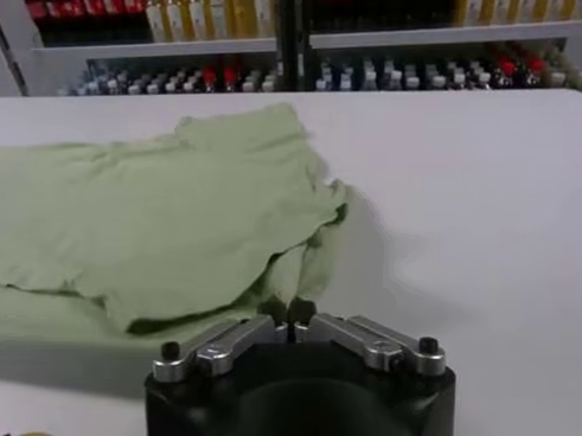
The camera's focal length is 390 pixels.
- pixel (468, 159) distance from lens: 451 mm.
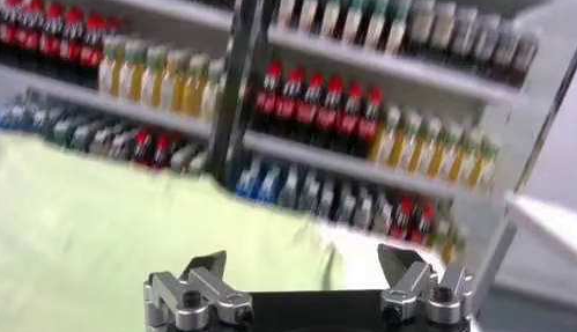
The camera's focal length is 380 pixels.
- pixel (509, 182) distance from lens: 1303 mm.
